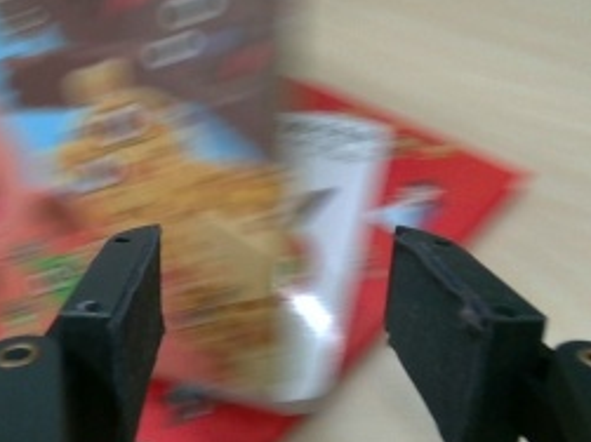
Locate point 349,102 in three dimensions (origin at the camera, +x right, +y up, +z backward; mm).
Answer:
(24, 56, -247)

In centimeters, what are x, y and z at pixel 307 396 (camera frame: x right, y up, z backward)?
(0.3, -4.8, -14.3)

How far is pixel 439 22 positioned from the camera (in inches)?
12.57

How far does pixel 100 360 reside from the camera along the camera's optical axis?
68mm

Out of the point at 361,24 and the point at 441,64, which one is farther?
the point at 361,24

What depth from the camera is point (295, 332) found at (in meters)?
0.155

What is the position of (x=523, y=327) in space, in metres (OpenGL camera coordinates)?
(0.030, -0.014, -0.073)

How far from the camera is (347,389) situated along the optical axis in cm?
15.9

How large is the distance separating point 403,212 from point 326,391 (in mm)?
74

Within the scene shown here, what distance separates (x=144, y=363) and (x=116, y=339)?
1.8cm

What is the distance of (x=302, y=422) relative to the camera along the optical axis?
0.494 feet

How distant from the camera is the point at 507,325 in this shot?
0.072 metres

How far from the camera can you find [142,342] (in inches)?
3.19

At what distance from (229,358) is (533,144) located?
0.171 metres

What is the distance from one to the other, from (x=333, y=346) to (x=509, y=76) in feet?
0.621

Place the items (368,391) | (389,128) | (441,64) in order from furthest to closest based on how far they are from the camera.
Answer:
(441,64)
(389,128)
(368,391)

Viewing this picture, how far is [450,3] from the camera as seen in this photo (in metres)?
0.335

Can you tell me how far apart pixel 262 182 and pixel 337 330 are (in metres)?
0.057

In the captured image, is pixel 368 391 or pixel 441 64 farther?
pixel 441 64

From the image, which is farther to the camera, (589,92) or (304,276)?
(589,92)

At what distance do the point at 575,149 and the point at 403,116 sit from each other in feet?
0.238

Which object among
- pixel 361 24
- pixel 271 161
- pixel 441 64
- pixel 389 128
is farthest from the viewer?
pixel 361 24

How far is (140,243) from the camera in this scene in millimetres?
89
